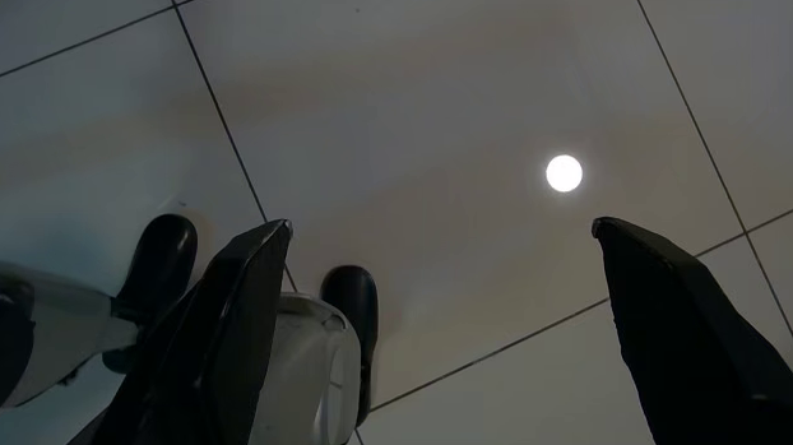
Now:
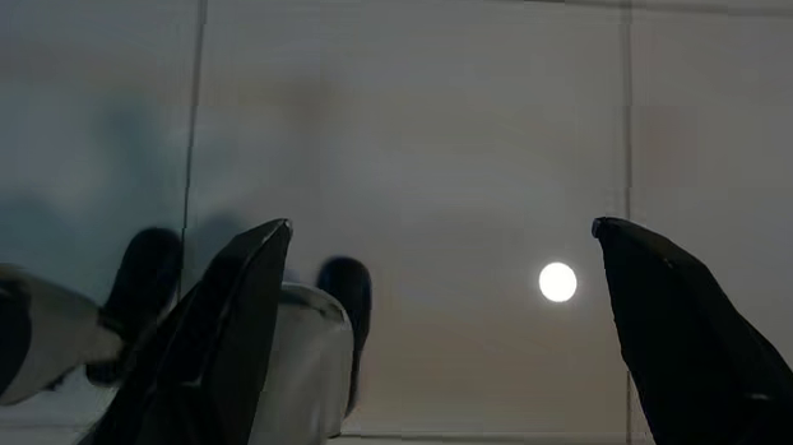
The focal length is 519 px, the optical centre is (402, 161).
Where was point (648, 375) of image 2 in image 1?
on the gripper
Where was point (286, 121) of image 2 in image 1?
[393, 68]
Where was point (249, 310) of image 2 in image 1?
on the gripper
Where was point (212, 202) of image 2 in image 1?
[357, 173]
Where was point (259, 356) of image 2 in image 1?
on the gripper
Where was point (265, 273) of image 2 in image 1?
on the gripper
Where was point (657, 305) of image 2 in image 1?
on the gripper
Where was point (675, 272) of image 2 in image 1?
on the gripper
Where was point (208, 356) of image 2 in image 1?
on the gripper
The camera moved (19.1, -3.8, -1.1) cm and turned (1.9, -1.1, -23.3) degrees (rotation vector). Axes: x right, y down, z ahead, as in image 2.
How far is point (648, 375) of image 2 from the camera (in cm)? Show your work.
Same point in image 1: it moves with the camera, so can't triangulate
Estimated depth: about 8.8 cm
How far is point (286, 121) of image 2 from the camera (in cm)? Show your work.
Same point in image 1: (393, 68)
Lens distortion: small
Corrected for the turn = (393, 68) rotated by (-1.9, 1.1, 23.3) degrees = (437, 91)
Parallax in x = 437 - 286 = 151 px
Pixels from centre = 437 - 402 = 35 px
Depth = (focal length * move right - pixels from centre * move ahead) / parallax = (519 * 19.1 - 35 * (-1.1)) / 151 = (9912.9 - (-38.5)) / 151 = 9951.4 / 151 = 65.9 cm
